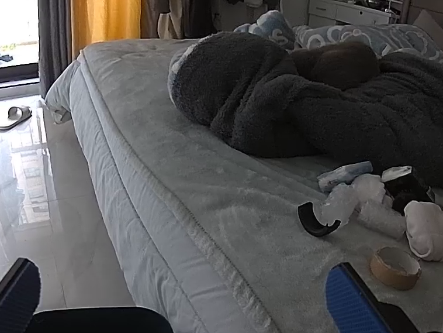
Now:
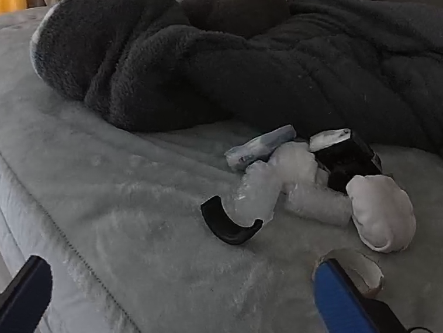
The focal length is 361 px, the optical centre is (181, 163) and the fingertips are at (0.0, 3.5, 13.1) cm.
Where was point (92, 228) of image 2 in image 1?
[216, 214]
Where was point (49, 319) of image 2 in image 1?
[163, 284]
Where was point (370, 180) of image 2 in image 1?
[421, 204]
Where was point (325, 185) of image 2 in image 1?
[389, 207]
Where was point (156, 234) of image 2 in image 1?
[264, 223]
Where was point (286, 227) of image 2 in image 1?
[356, 231]
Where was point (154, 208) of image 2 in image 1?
[263, 207]
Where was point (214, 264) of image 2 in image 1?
[302, 246]
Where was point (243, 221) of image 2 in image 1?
[326, 221]
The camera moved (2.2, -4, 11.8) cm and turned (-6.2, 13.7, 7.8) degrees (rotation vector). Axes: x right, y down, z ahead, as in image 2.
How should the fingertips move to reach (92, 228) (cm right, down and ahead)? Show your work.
In image 1: (216, 214)
Lens distortion: small
With the camera's turn undone = (216, 214) rotated by (6.2, -13.7, -7.8) degrees = (133, 175)
Parallax in y = 175 - 228 = -53 px
Pixels from centre = 175 - 163 = 12 px
Depth = (focal length · move down - pixels from centre · move ahead) / parallax = (361 · (-4) - 12 · 11.8) / (-53) = (-1444 - 141.6) / (-53) = -1585.6 / (-53) = 29.9 cm
Right of the camera ≈ -7.6 cm
Down from the camera ≈ 5.6 cm
Offset = (right, down, depth) - fingertips = (-7.6, 5.6, 29.9) - (0.0, 3.5, 13.1) = (-7.6, 2.1, 16.8) cm
Between the fingers? no
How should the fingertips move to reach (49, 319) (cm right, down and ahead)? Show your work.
In image 1: (163, 284)
Lens distortion: too large to triangulate
Depth by eye ≈ 31.3 cm
Right of the camera ≈ -12.9 cm
Down from the camera ≈ 15.3 cm
Offset = (right, down, depth) - fingertips = (-12.9, 15.3, 31.3) - (0.0, 3.5, 13.1) = (-12.9, 11.8, 18.2) cm
Between the fingers? no
